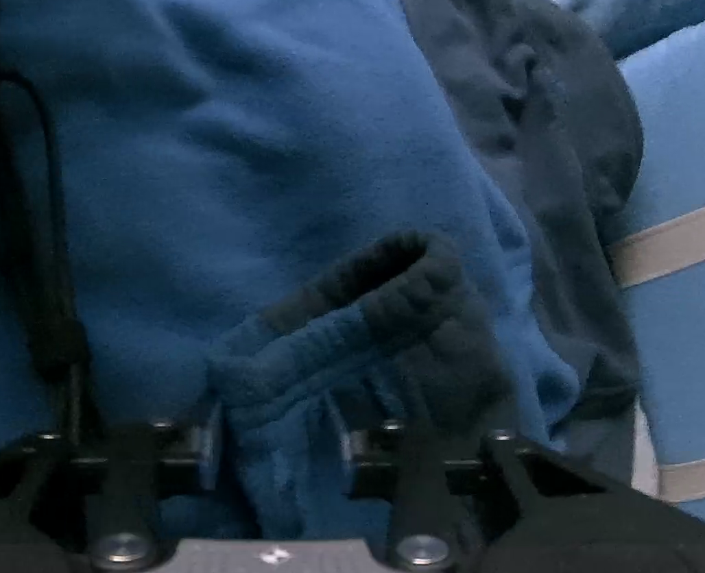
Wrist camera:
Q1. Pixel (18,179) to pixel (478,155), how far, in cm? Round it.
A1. Roughly 26 centimeters.

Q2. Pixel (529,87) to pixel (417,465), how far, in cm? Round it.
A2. Roughly 33 centimeters.

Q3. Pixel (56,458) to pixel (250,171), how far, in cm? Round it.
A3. Roughly 13 centimeters.

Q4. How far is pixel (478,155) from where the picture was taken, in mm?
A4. Pixel (478,155) sits about 314 millimeters away.

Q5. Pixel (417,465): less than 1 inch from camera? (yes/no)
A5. no

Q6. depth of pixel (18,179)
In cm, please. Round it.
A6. The camera is 13 centimeters from pixel (18,179).

